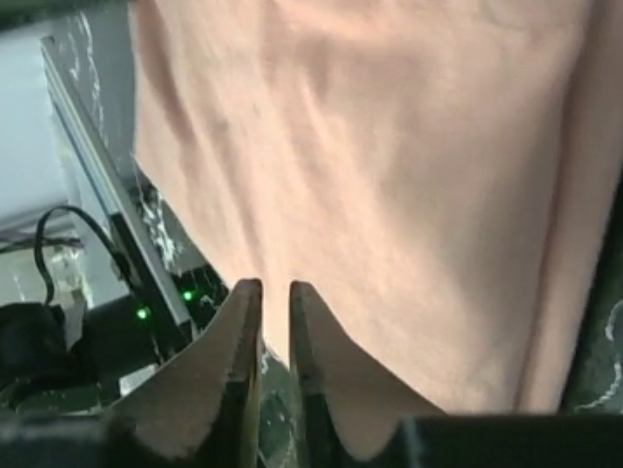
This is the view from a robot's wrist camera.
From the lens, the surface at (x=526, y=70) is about 12.1 centimeters away.
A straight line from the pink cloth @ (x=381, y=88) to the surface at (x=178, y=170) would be 16.3 centimeters long.
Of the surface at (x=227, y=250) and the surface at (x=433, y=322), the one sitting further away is the surface at (x=227, y=250).
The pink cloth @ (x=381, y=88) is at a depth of 15.5 centimeters.
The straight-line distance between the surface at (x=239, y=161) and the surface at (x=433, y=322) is 10.2 centimeters.
